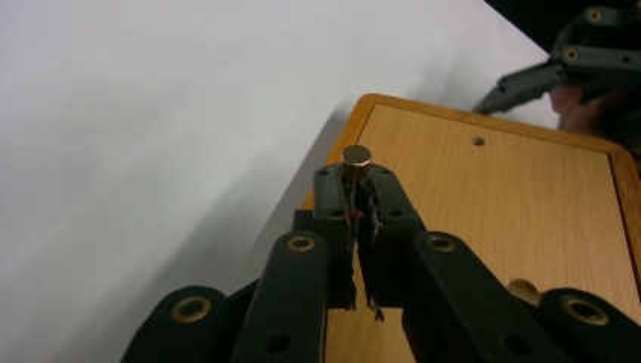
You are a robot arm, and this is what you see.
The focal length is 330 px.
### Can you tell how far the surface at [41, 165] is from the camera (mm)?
The camera is separated from the surface at [41, 165] by 108 mm.

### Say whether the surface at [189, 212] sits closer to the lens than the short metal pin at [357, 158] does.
No

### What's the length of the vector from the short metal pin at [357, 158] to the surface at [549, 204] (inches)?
From the short metal pin at [357, 158] to the surface at [549, 204] it is 3.5 in.

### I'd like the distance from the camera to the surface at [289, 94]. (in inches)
The range from the camera to the surface at [289, 94] is 6.7 in.

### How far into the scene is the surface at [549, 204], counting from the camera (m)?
The distance between the lens and the surface at [549, 204] is 0.126 m.

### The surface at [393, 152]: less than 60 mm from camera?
No

